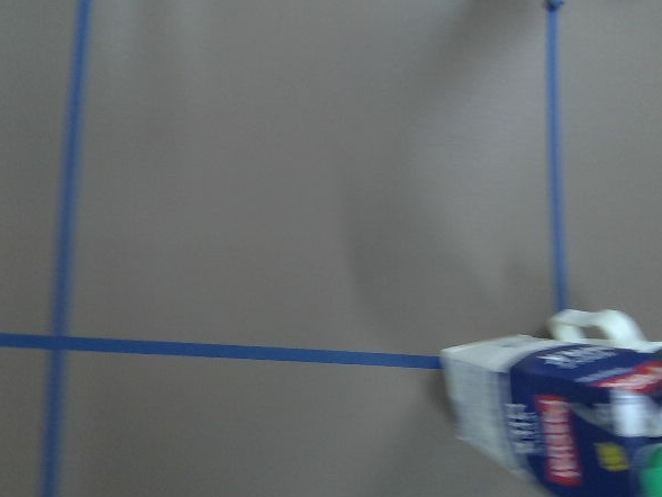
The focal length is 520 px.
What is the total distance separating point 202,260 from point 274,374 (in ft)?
0.336

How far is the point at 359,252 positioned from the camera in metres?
0.413

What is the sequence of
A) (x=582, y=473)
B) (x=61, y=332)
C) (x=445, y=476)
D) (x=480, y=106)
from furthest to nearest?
(x=480, y=106) → (x=445, y=476) → (x=61, y=332) → (x=582, y=473)

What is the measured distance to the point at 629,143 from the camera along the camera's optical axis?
0.452 metres

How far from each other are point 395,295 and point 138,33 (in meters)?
0.284

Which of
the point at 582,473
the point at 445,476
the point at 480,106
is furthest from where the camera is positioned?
the point at 480,106

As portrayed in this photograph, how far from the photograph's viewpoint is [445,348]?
414 mm

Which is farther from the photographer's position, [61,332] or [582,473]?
[61,332]

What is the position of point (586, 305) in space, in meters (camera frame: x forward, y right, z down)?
(0.433, 0.213, 0.047)

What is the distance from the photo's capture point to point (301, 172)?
1.353ft

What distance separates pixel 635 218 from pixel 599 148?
0.068 m

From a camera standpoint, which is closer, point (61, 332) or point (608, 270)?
point (61, 332)

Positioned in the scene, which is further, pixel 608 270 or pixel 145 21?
pixel 608 270

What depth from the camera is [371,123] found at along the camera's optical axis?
0.423m

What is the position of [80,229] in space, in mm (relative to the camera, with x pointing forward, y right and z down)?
(387, -184, -14)

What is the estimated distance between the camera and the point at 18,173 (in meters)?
0.385

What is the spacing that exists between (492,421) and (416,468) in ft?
0.305

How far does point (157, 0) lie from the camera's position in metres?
0.409

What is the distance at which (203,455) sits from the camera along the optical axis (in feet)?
1.258

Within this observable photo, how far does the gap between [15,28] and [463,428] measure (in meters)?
0.455

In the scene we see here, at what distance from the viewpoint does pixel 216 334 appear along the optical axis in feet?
1.288

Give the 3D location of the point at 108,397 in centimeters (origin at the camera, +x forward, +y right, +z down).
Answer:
(37.9, -16.1, 10.8)

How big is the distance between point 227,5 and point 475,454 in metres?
0.405
